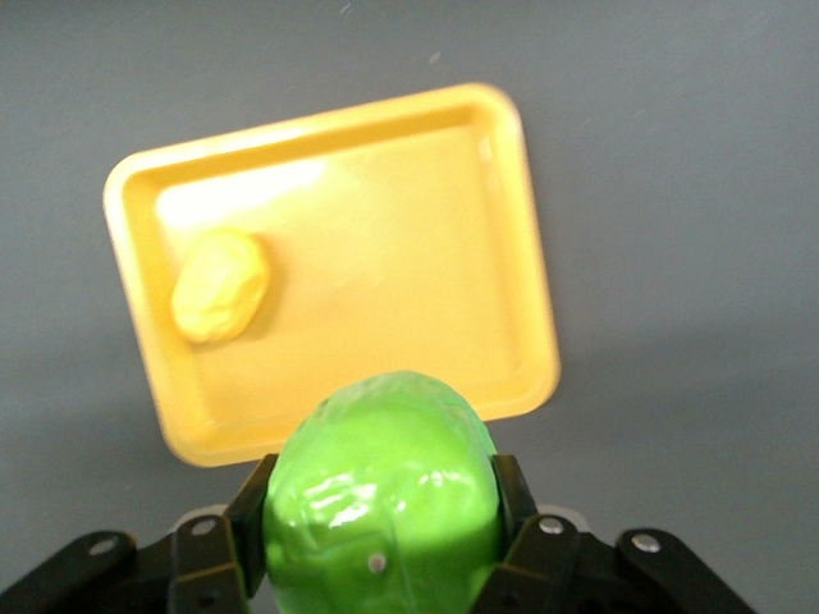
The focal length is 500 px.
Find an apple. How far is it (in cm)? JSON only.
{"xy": [381, 502], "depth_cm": 11.7}
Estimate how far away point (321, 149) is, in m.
0.40
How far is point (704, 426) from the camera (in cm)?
43.4
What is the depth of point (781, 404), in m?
0.43
